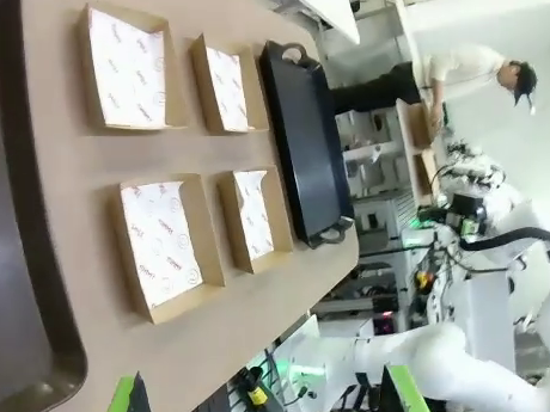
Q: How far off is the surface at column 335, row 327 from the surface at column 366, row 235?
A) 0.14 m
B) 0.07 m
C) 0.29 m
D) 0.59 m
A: D)
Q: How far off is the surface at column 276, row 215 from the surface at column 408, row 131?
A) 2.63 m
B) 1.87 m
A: B)
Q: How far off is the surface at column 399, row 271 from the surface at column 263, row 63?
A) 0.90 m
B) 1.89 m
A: B)
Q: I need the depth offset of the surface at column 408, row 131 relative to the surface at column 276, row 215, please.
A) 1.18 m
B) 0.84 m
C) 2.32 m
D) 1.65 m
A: D)
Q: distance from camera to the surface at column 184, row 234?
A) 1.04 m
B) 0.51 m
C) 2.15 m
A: B)
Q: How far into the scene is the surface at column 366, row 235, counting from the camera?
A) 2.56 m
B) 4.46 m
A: A)
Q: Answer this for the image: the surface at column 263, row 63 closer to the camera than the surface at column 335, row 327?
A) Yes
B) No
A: A)
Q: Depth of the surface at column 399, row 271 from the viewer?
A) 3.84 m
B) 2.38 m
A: B)
